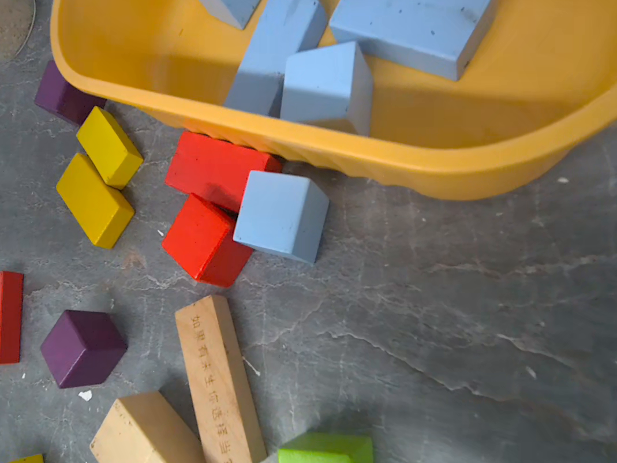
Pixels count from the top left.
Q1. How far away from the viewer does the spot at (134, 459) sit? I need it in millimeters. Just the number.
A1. 161

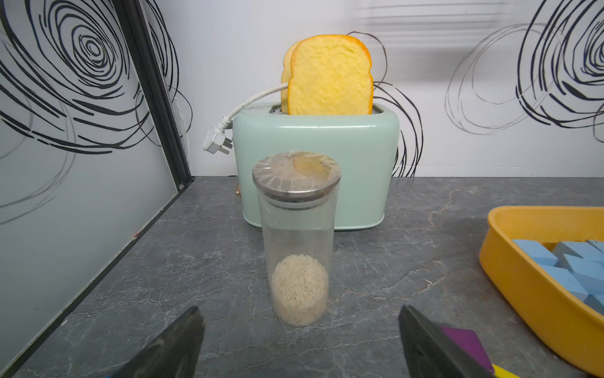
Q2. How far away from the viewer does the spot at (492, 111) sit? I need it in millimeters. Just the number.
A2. 458

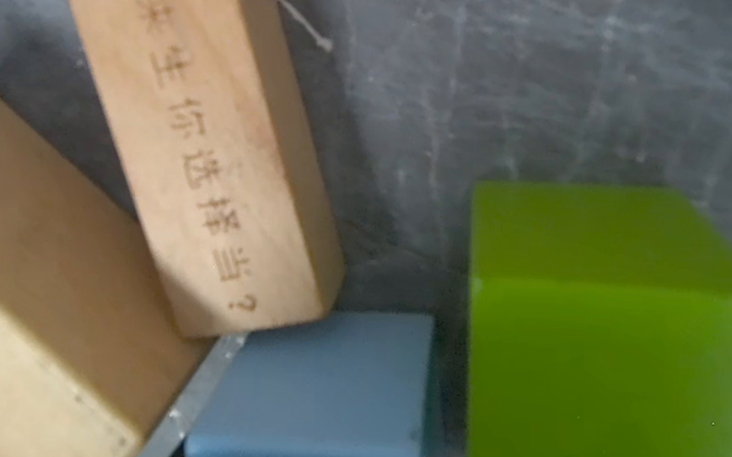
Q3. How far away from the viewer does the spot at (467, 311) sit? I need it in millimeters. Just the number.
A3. 97

